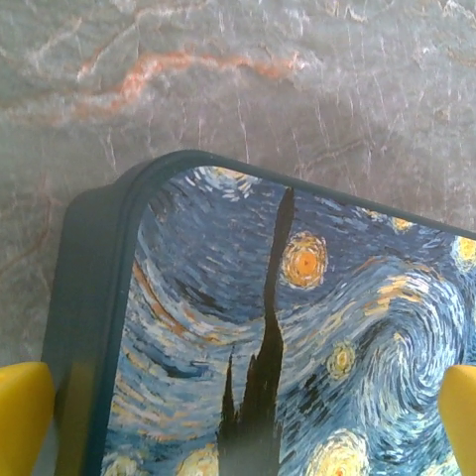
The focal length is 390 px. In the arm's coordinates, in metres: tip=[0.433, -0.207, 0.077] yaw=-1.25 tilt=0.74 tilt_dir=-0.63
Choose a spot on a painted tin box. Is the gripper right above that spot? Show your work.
Painted tin box: pixel (253, 321)
Spot straight below the gripper: (246, 383)
Offset right in the picture ≈ -0.001 m
Offset up in the picture ≈ 0.015 m
Picture right, in the arm's axes = (cos(yaw), sin(yaw)) = (cos(-1.25), sin(-1.25)) = (0.315, -0.949)
Picture up, in the arm's axes = (-sin(yaw), cos(yaw)) = (0.949, 0.315)
Move = offset right × picture right + offset up × picture up = -0.001 × (0.315, -0.949) + 0.015 × (0.949, 0.315) = (0.014, 0.006) m
Target = tip + move = (0.433, -0.207) + (0.014, 0.006) = (0.447, -0.201) m
Distance to move = √(0.014² + 0.006²) = 0.015 m
Lined up (within 0.02 m)? 0.015 < 0.02, so yes
